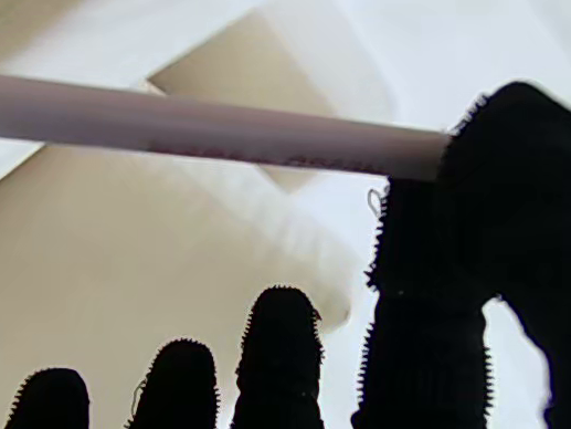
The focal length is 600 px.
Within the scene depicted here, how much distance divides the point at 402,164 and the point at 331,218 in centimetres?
33.0

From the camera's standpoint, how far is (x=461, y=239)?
0.08m

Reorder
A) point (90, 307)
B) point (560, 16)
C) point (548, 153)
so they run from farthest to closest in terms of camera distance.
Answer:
point (560, 16) → point (90, 307) → point (548, 153)

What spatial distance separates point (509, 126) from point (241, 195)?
13.63 inches

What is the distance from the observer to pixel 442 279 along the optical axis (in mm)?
120

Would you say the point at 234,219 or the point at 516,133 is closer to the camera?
the point at 516,133

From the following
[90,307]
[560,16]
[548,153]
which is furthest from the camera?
[560,16]

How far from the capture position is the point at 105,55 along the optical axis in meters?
0.40

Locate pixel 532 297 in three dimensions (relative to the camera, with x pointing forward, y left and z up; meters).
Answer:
(0.071, -0.029, -0.010)

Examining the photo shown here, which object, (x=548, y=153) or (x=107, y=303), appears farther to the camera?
(x=107, y=303)

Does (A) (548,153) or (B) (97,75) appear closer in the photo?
(A) (548,153)

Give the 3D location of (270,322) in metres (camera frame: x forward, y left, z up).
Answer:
(0.138, 0.004, -0.025)

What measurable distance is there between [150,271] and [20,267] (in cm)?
8.3

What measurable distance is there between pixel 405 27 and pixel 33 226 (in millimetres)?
306

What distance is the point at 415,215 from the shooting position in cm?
12.2

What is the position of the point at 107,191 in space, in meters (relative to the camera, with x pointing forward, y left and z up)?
(0.404, 0.120, 0.015)

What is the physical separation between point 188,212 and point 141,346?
9.6 cm

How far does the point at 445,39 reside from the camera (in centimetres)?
47.9

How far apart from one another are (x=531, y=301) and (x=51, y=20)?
1.268 ft

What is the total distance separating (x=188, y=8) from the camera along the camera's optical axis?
0.43 m

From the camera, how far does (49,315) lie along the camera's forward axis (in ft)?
1.25

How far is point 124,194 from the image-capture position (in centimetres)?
40.6

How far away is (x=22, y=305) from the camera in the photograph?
37.7 centimetres
